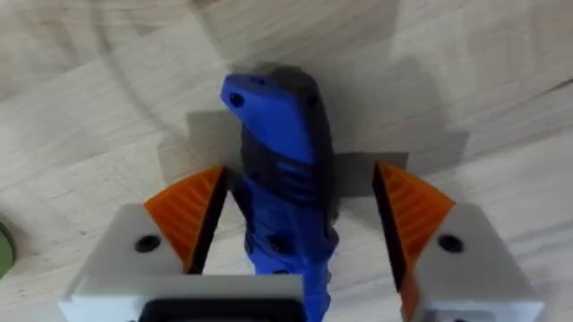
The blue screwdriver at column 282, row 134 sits 15 cm from the camera.
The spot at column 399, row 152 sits 20 cm from the camera.
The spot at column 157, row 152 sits 19 cm from the camera.
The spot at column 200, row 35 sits 16 cm from the camera.
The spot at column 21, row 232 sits 22 cm from the camera.
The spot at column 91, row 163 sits 19 cm from the camera.
